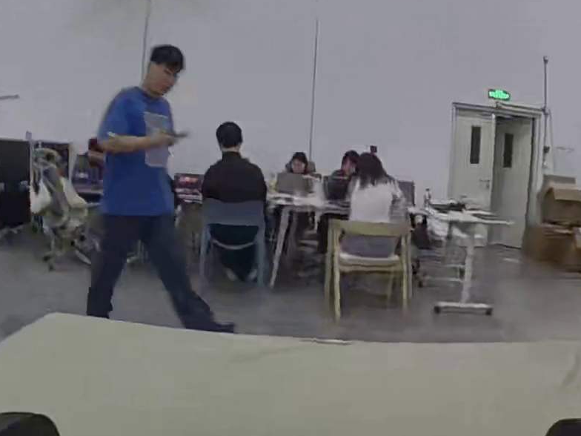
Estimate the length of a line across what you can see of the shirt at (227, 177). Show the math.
Real size ≈ 44.2 cm
Opposite edges: (204, 177), (263, 177)
Size in the image = 263 - 204 = 59 px
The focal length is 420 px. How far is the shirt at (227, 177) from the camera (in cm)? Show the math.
Depth = focal length · real size / size in the image = 420 · 44.2 / 59 = 314.6 cm
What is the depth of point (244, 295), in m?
3.40
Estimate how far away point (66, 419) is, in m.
0.78
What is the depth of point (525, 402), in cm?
94.7
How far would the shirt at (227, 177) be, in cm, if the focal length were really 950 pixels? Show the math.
Depth = focal length · real size / size in the image = 950 · 44.2 / 59 = 711.7 cm
